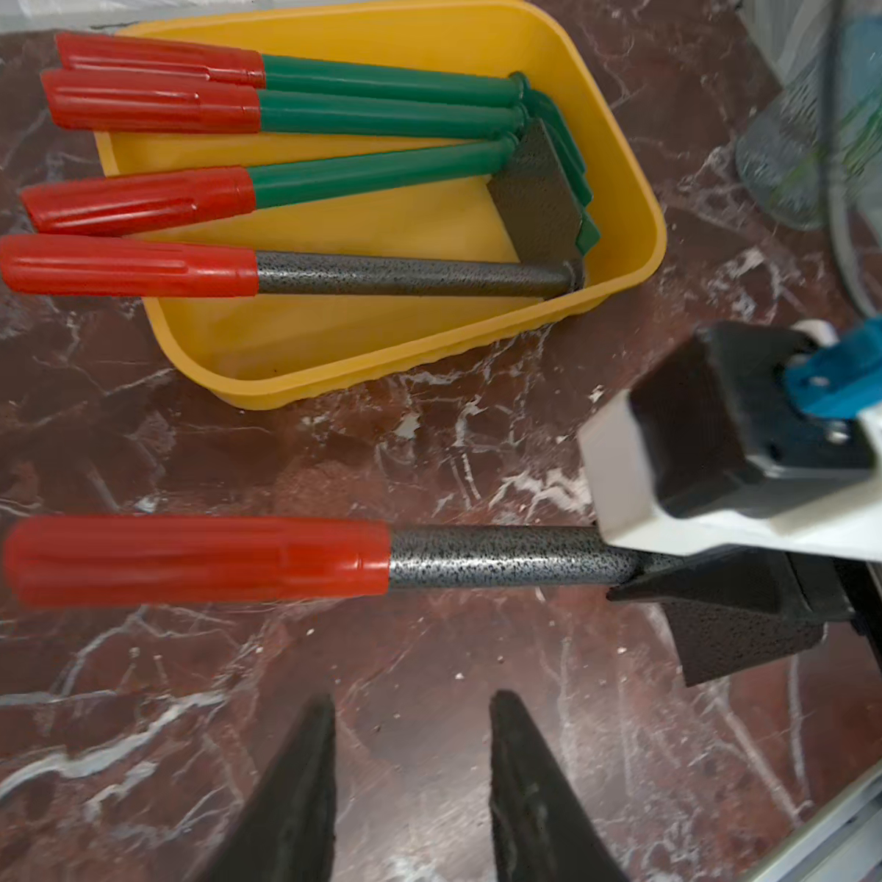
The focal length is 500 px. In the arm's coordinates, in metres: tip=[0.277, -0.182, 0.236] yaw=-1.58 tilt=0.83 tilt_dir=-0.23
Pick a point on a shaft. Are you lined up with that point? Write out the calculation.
Shaft: pixel (439, 556)
Spot straight below the gripper: (327, 652)
Offset right in the image ≈ 0.025 m
Offset up in the image ≈ 0.037 m
Image right, in the arm's axes = (cos(yaw), sin(yaw)) = (cos(-1.58), sin(-1.58)) = (-0.009, -1.000)
Image up, in the arm's axes = (-sin(yaw), cos(yaw)) = (1.000, -0.009)
Move = offset right × image right + offset up × image up = 0.025 × (-0.009, -1.000) + 0.037 × (1.000, -0.009) = (0.037, -0.025) m
New position = tip + move = (0.277, -0.182) + (0.037, -0.025) = (0.314, -0.207) m
Length of the move = √(0.037² + (-0.025)²) = 0.045 m
Lined up (within 0.02 m)? 0.045 ≥ 0.02, so no
